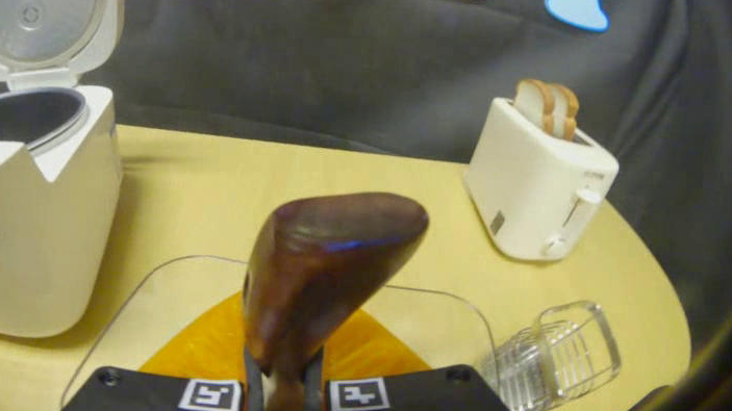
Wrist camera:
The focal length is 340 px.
Query: Relative to the camera, is the spot at pixel (456, 256) nearer than the spot at pixel (311, 28)?
Result: Yes.
Query: dist the spot at pixel (308, 320) to the spot at pixel (311, 28)? Report lengths in centimetres.
Result: 65.0 centimeters.
Query: Find the distance between the spot at pixel (395, 134) and the spot at pixel (146, 79). Report lengths in centimetres.
Result: 59.5 centimeters.
